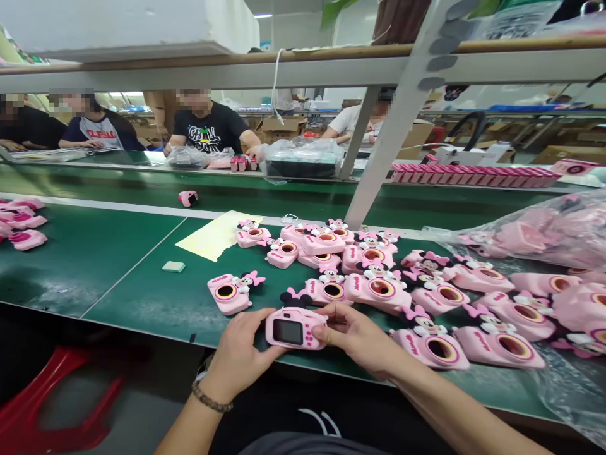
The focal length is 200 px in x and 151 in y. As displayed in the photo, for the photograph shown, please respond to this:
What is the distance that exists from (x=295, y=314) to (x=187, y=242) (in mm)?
382

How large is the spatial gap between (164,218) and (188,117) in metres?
1.165

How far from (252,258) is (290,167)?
660mm

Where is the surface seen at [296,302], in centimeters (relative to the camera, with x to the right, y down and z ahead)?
(-1.4, 17.6, 35.4)

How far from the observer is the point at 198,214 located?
0.634 meters

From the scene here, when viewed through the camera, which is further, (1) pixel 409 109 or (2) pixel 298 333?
(1) pixel 409 109

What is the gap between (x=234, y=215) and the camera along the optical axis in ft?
2.071

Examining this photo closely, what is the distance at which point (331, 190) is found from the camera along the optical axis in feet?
3.106

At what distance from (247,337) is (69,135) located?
246.7 centimetres

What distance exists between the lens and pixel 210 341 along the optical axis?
31.4 centimetres

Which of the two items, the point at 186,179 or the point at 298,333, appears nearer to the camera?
the point at 298,333

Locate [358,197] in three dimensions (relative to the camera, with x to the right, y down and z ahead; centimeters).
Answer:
(13.4, -10.0, 53.2)

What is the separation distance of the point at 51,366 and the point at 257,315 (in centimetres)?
76.6

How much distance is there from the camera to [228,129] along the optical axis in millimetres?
1296

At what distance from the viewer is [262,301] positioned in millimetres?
401

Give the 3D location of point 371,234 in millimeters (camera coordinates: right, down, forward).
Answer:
(147, 20, 474)

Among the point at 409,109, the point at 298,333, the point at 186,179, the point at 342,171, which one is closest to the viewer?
the point at 298,333

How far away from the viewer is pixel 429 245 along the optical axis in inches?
24.36

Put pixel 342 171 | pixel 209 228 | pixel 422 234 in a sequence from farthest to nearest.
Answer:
pixel 342 171
pixel 422 234
pixel 209 228

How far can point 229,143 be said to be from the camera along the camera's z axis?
4.500ft

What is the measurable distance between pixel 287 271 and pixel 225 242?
0.200 metres

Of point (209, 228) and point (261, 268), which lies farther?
point (209, 228)

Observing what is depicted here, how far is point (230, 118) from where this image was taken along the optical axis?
124.1 cm
